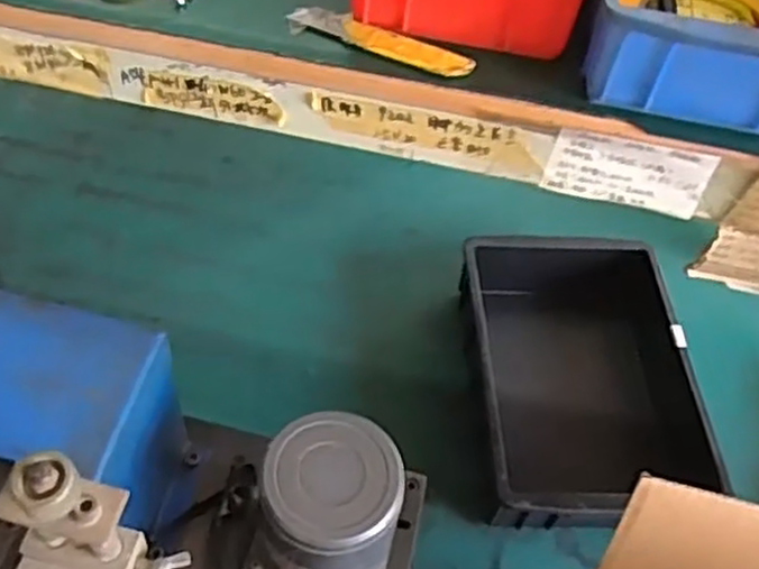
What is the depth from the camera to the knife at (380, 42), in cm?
44.2
